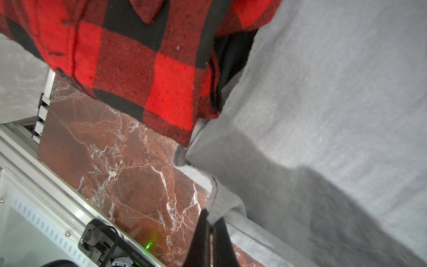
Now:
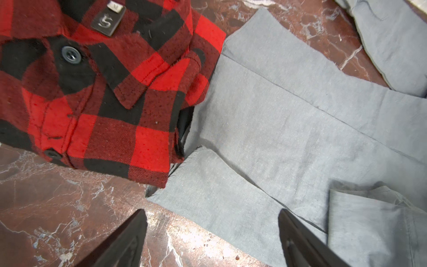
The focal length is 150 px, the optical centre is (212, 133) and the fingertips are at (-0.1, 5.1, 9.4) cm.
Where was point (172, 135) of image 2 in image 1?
[200, 74]
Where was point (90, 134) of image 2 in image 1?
[97, 55]
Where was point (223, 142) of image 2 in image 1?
[290, 110]
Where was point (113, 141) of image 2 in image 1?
[126, 71]
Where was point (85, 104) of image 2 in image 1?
[85, 5]
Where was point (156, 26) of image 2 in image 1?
out of view
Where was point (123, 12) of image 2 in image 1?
out of view
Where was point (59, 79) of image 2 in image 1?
out of view
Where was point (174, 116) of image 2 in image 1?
[206, 37]
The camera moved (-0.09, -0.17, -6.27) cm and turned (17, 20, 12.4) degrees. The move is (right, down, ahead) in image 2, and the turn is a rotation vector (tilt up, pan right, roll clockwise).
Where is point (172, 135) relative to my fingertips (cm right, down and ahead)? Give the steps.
In image 1: (200, 74)
Lens distortion: small
With the camera's turn undone = (200, 74) rotated by (-17, -20, -12.4) degrees = (138, 128)
Parallax in x = 138 - 172 = -34 px
Pixels from centre = 138 - 212 = -74 px
Depth = (focal length * move right - pixels from centre * move ahead) / parallax = (150 * (-0.09) - (-74) * (-6.27)) / (-34) = (-13.5 - 463.98) / (-34) = -477.48 / (-34) = 14.0 cm
Right of the camera = (x - centre x) * depth / focal length = (172 - 212) * 14.0 / 150 = -3.7 cm
Down from the camera = (y - centre y) * depth / focal length = (135 - 133) * 14.0 / 150 = 0.2 cm
Offset = (right, down, depth) - fingertips = (-3.7, 0.2, 14.0) - (-0.1, 5.1, 9.4) = (-3.6, -4.9, 4.6) cm
If I closed now, would that point be between the fingertips? no
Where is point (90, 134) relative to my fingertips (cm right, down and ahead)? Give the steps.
In image 1: (97, 55)
Lens distortion: small
With the camera's turn undone = (97, 55) rotated by (-17, -20, -12.4) degrees = (-17, 124)
Parallax in x = -17 - 90 = -107 px
Pixels from centre = -17 - 212 = -229 px
Depth = (focal length * move right - pixels from centre * move ahead) / parallax = (150 * (-0.09) - (-229) * (-6.27)) / (-107) = (-13.5 - 1435.83) / (-107) = -1449.33 / (-107) = 13.5 cm
Right of the camera = (x - centre x) * depth / focal length = (90 - 212) * 13.5 / 150 = -11.0 cm
Down from the camera = (y - centre y) * depth / focal length = (134 - 133) * 13.5 / 150 = 0.1 cm
Offset = (right, down, depth) - fingertips = (-11.0, 0.1, 13.5) - (-0.1, 5.1, 9.4) = (-10.9, -5.0, 4.1) cm
If I closed now, would that point be between the fingertips? no
